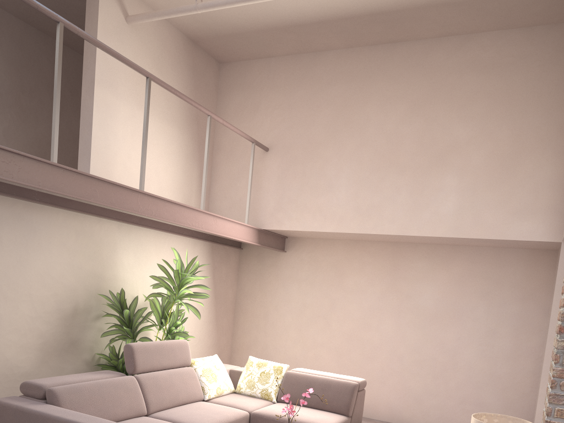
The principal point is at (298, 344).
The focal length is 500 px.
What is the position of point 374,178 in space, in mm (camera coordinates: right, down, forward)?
(834, -1845, 5524)

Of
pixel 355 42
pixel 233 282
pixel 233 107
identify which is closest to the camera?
pixel 355 42

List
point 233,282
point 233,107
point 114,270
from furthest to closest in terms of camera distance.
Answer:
1. point 233,282
2. point 233,107
3. point 114,270

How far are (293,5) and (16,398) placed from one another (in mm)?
4353

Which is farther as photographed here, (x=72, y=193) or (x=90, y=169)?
(x=90, y=169)

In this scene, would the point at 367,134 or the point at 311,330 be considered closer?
the point at 367,134

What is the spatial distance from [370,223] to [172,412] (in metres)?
3.00

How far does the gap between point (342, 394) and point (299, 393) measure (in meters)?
0.44

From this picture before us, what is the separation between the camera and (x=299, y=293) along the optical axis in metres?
6.73

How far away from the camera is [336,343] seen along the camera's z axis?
6548mm

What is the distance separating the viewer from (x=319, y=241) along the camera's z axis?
657cm

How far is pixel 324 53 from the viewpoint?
569 centimetres

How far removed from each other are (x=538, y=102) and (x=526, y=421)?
11.0ft

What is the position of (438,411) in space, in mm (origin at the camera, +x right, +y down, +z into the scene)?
(1683, 801, 6035)

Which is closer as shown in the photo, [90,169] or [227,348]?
[90,169]

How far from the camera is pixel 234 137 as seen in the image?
20.5ft

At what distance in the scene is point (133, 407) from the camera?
156 inches

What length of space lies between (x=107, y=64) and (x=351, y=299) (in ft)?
12.0

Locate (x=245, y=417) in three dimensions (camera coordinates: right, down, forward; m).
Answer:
(-0.48, 0.66, 4.53)

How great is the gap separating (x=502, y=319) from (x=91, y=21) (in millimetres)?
5141

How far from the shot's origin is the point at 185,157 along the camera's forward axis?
233 inches

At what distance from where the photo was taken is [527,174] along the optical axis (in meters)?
4.88

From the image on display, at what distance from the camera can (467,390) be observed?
231 inches
